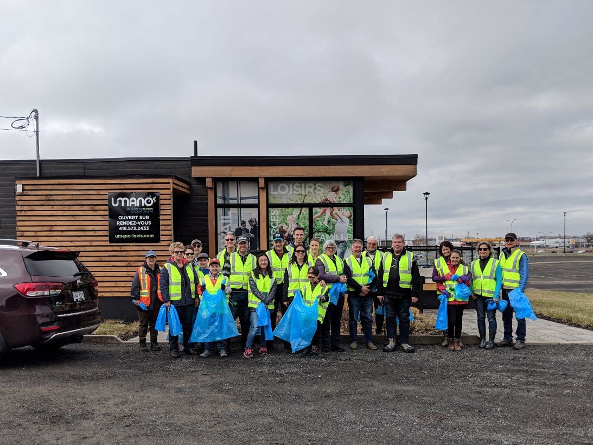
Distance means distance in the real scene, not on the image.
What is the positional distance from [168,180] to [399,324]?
6019 millimetres

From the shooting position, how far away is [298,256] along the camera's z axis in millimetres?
7145

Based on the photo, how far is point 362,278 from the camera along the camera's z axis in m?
7.46

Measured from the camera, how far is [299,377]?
575 cm

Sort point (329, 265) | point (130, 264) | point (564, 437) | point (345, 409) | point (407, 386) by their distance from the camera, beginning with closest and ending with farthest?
point (564, 437)
point (345, 409)
point (407, 386)
point (329, 265)
point (130, 264)

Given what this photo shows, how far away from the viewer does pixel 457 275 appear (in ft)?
24.1

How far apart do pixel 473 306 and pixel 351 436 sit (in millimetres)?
9758

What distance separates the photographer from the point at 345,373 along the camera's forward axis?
594 centimetres

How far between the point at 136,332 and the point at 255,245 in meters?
3.87

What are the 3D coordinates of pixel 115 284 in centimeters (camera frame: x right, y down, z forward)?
(-410, 141, 1044)

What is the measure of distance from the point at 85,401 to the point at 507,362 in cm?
552

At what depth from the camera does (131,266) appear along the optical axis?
10.4 m

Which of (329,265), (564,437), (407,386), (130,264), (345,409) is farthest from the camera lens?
(130,264)

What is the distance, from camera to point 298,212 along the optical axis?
11.9 metres

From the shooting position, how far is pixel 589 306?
1253 centimetres

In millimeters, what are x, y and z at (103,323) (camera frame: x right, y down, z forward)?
(-4166, 2172, 9921)

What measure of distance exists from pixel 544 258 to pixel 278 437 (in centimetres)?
6382

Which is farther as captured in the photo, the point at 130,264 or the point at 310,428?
the point at 130,264

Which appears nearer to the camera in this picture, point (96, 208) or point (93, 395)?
point (93, 395)

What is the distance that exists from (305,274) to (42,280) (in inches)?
145

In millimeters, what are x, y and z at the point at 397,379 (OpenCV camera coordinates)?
(1249, 1943, 5641)

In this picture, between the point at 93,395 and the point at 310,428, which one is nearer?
the point at 310,428

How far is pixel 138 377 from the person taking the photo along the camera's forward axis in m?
5.84
